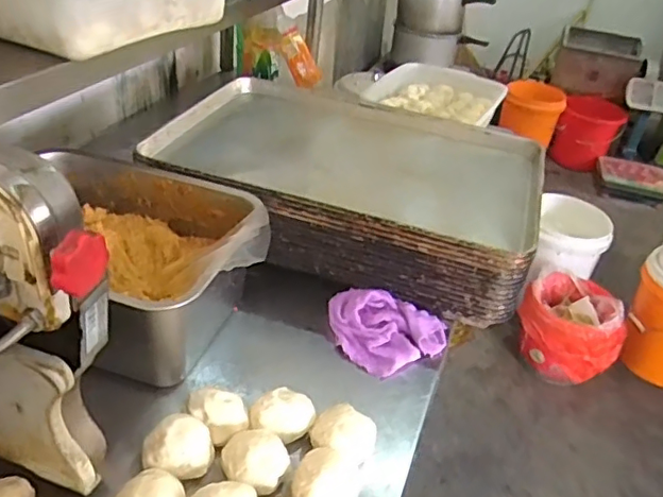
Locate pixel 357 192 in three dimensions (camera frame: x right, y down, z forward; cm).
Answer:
(4.2, -9.1, 98.9)

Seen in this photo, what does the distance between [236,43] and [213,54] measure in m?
0.072

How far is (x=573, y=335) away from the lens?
1.772m

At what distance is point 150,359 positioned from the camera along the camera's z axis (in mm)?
695

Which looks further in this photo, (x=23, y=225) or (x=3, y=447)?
(x=3, y=447)

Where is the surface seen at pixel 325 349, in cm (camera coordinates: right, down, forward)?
(-0.8, 13.6, 81.1)

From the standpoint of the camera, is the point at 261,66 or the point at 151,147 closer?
the point at 151,147

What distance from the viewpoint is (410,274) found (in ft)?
2.792

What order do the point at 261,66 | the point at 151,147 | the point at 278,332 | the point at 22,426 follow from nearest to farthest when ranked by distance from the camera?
1. the point at 22,426
2. the point at 278,332
3. the point at 151,147
4. the point at 261,66

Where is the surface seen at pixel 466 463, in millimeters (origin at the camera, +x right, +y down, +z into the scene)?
(370, 588, 1657)

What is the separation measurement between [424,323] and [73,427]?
46.0 cm

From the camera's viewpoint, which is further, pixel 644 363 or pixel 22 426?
pixel 644 363

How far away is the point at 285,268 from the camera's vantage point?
90.7 cm

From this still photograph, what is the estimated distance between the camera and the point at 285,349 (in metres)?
0.844

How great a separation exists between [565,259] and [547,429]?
569 mm

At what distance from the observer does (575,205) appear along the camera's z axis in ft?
6.846

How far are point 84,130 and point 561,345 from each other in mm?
1429

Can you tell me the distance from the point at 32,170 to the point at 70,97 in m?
0.879

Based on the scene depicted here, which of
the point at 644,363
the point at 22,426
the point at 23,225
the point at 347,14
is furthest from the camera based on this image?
the point at 347,14

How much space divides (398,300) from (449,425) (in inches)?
40.78

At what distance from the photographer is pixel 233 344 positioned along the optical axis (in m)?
0.878

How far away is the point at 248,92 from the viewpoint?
119.2 centimetres

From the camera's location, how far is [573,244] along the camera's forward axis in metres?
2.007
